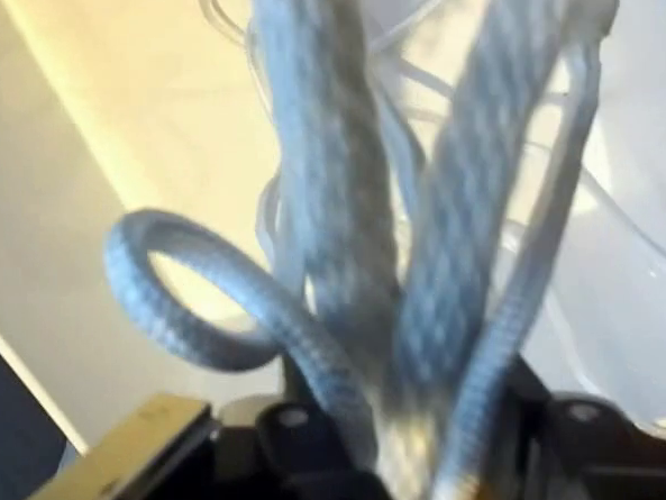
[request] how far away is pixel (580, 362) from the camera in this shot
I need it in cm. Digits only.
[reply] 41.3
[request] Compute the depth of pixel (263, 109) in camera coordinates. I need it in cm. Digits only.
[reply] 44.5
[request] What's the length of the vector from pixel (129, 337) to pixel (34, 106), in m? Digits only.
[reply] 0.136
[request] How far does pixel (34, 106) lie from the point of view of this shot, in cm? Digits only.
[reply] 42.3
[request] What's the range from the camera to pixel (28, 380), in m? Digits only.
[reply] 0.362
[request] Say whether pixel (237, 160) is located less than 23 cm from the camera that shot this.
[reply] No.
